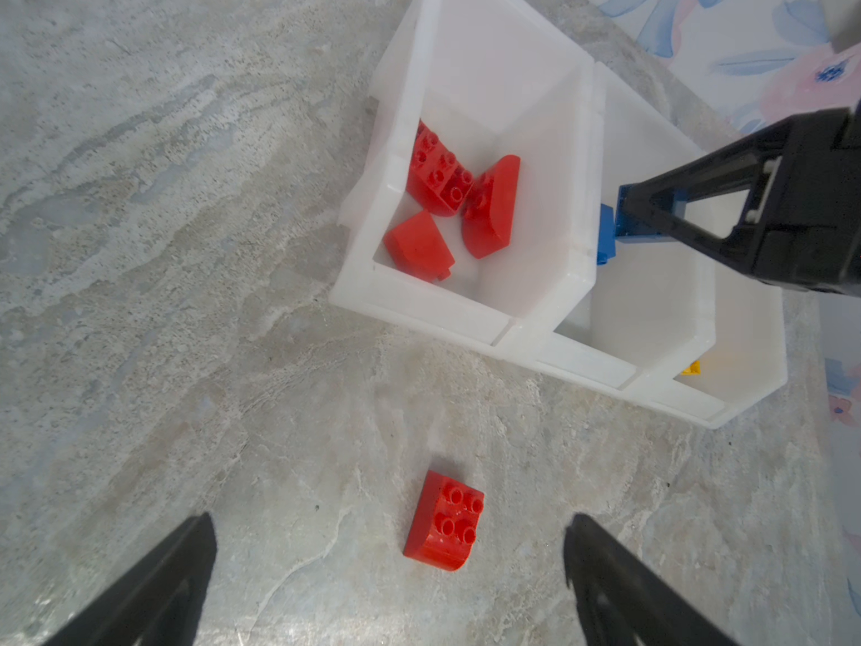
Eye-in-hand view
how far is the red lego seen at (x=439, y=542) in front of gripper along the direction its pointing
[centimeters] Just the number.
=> 7.5
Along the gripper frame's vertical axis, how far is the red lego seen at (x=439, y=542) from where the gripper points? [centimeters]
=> down 11.2
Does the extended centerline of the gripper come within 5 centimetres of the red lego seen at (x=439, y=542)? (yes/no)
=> No.
